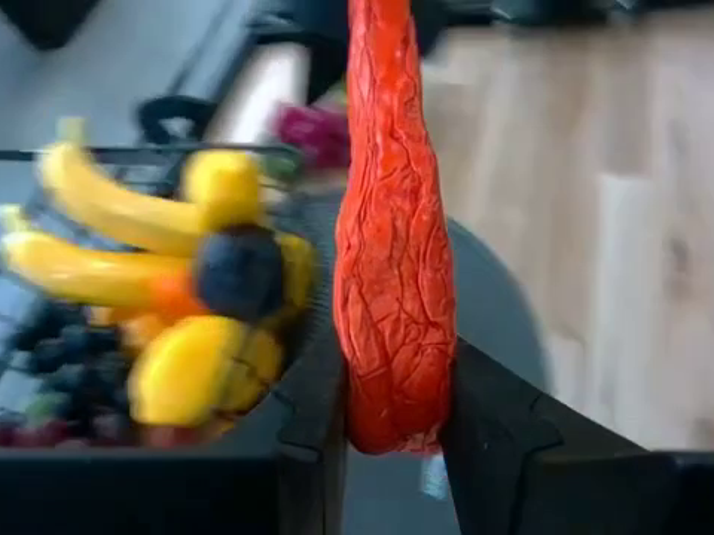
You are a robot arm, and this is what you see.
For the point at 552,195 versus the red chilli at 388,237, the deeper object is the point at 552,195.
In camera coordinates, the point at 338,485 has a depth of 8.3 cm.
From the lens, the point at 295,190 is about 45.6 cm away.
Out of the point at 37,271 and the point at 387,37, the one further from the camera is the point at 37,271.
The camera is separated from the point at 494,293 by 34.7 cm.
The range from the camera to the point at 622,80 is 41.8 cm.
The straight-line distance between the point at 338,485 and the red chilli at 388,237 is 4.6 cm.
